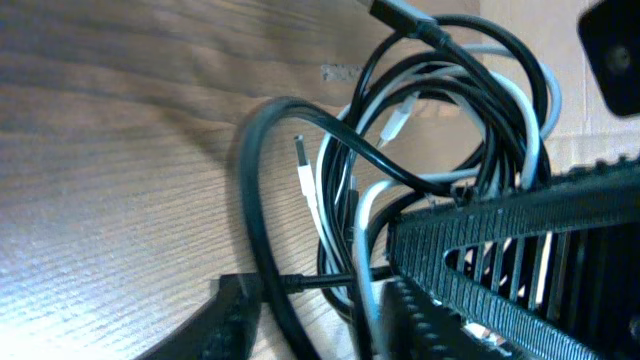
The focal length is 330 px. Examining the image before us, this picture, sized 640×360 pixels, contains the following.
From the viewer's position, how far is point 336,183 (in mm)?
130

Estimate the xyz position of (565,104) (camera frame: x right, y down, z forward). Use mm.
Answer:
(465, -145, 615)

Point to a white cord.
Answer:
(362, 216)

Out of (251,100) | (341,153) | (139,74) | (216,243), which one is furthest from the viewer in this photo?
(251,100)

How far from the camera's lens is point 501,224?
0.087m

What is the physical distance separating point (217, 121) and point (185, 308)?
0.115 metres

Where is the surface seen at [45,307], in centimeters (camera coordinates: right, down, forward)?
(-12.2, 5.6, 14.2)

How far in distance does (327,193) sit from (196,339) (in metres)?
0.077

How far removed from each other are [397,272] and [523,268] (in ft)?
0.112

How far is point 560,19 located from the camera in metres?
0.600

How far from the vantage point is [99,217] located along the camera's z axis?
0.518ft

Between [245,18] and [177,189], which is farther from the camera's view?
[245,18]

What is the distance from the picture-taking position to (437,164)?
0.488 meters

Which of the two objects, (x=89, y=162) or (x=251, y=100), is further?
(x=251, y=100)

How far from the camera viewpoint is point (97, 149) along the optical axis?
15.7cm

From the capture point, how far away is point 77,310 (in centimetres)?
15.1

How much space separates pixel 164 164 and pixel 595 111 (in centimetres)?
72.5

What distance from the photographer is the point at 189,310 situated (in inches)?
7.60
